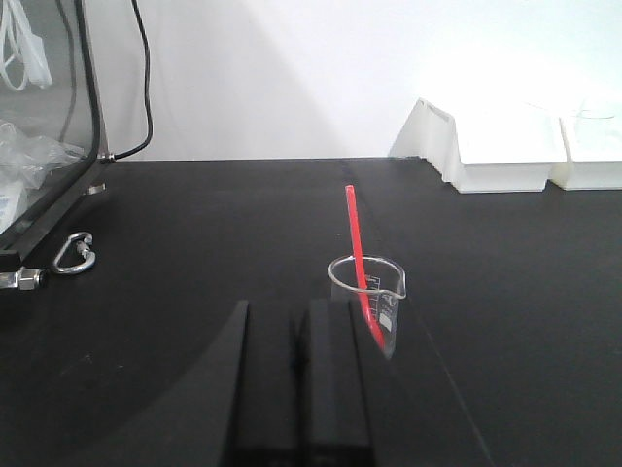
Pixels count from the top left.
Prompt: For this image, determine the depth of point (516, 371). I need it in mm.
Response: about 379 mm

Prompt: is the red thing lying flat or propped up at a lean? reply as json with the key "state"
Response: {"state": "propped up at a lean"}

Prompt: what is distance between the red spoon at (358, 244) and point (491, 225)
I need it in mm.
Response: about 300 mm

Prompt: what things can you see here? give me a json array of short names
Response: ["clear beaker", "red stick", "black tabletop", "white bins", "metal carabiner", "black cable", "clear panel with black frame", "dark gripper fingers"]

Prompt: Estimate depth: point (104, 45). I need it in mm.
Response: about 830 mm

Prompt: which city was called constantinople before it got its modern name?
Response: istanbul used to be called constantinople.

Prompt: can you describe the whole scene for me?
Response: a black tabletop stands in front of a plain white wall, with a clear beaker holding a red stick near the middle. white bins sit at the back right, and on the left there's a clear panel with a black frame, a metal carabiner and a black cable. dark gripper fingers reach in from the bottom.

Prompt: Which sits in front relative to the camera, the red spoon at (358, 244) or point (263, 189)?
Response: the red spoon at (358, 244)

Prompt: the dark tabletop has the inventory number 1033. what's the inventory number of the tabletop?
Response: the tabletop's inventory number is 1033.

